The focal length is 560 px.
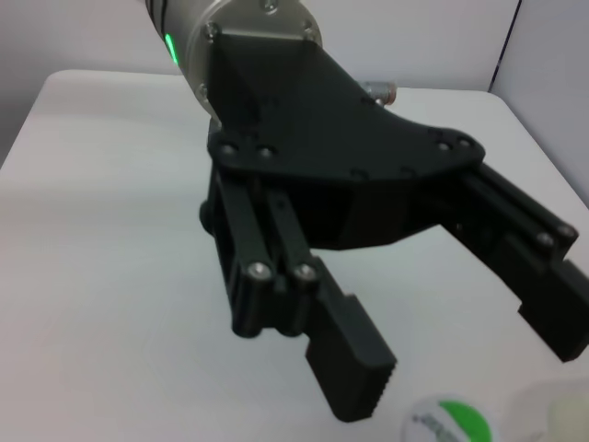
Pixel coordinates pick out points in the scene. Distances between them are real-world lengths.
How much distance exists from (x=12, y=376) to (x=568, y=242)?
1.153 feet

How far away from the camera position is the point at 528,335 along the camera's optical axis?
1.470 ft

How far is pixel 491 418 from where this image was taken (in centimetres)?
38.6

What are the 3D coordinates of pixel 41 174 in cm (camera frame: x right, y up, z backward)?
(-24.6, 4.5, -53.4)

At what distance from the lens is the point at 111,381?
0.38 m

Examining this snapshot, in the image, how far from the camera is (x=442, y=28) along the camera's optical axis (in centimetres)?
73.2

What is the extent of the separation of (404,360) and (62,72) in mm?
544

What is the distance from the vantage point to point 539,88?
2.258 ft

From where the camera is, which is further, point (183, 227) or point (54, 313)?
point (183, 227)

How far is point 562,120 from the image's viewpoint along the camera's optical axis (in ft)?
2.12

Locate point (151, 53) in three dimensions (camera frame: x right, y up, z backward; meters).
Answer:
(-0.187, 0.211, -0.703)

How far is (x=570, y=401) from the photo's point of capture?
35.3 centimetres

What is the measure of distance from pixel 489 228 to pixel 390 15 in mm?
600

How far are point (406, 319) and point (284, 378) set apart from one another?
11.5cm

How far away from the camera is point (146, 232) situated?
48.9 centimetres

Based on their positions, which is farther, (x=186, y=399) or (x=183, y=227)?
(x=183, y=227)

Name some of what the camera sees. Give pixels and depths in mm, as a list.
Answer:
- white-and-green round [447, 423]: 379 mm

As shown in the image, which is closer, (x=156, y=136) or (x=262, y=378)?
(x=262, y=378)
